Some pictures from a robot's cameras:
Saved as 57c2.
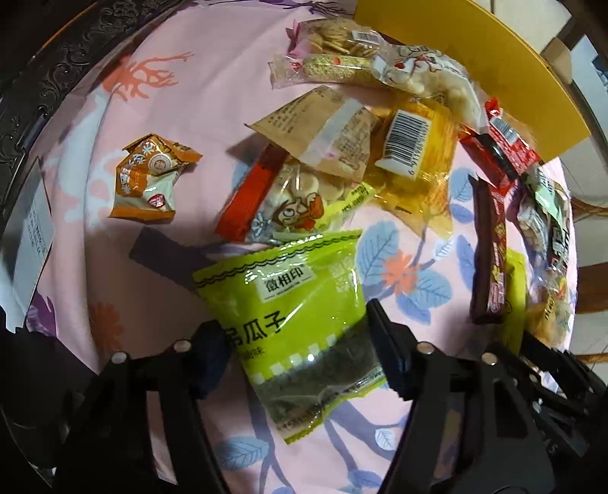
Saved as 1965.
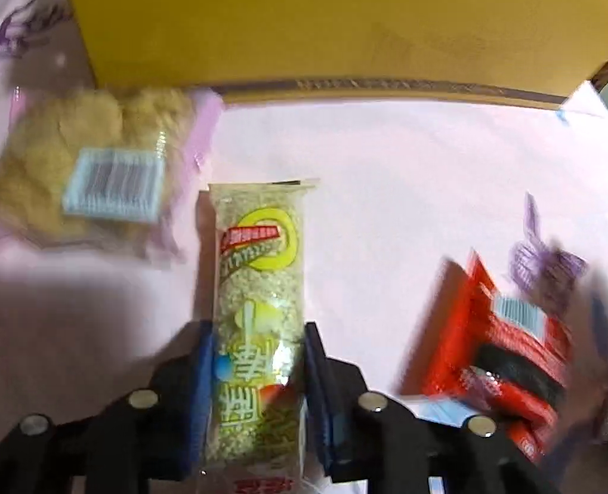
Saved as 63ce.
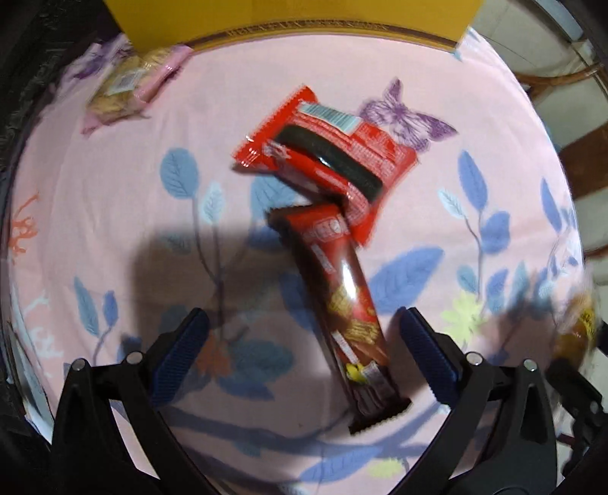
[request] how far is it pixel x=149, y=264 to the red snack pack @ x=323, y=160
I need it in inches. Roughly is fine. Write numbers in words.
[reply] Five inches.
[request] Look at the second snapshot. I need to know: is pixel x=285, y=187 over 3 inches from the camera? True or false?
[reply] True.
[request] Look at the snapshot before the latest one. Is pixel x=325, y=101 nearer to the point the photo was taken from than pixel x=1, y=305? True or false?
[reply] False.
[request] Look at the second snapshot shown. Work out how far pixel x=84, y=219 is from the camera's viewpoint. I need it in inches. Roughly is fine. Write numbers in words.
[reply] Four inches.
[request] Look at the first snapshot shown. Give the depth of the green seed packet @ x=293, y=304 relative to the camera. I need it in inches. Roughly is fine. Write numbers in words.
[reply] Four inches.
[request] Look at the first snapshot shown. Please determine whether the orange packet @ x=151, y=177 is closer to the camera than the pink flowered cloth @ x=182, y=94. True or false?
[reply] True.
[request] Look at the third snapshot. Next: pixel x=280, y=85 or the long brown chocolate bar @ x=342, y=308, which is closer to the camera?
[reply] The long brown chocolate bar @ x=342, y=308.
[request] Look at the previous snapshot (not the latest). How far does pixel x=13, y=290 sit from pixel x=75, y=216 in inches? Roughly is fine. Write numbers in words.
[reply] Two inches.
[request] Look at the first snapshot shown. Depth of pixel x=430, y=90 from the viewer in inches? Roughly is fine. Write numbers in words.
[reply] Five inches.
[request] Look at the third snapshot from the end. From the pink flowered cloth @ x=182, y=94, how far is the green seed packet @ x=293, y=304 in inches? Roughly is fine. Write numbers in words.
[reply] Seven inches.
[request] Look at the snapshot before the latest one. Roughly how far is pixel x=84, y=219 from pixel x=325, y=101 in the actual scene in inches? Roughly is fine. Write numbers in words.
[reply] Five inches.
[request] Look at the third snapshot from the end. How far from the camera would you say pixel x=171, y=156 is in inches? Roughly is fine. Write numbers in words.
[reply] Four inches.
